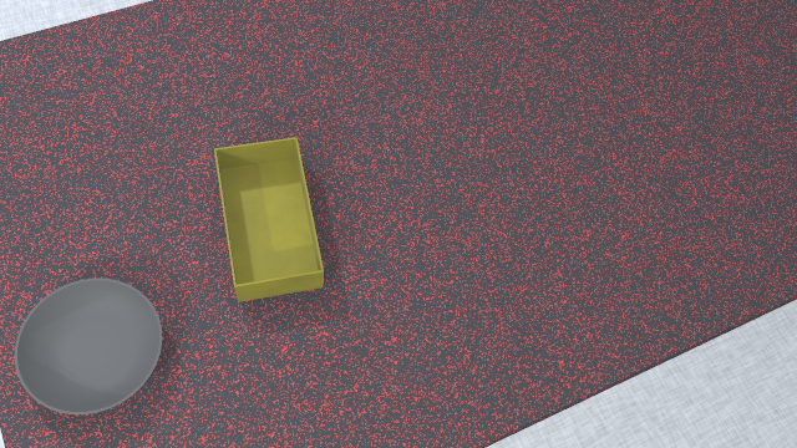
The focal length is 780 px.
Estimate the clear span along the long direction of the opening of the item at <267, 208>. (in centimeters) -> 18.8
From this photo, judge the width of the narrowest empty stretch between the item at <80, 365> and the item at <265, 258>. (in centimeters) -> 9.2
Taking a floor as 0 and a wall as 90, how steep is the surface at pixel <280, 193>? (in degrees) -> 0
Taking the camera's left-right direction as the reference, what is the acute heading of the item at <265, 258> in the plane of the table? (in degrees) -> 77
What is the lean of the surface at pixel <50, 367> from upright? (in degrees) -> 61
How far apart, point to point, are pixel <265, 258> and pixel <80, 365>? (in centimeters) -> 24.9
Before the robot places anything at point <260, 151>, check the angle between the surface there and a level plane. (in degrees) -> 90
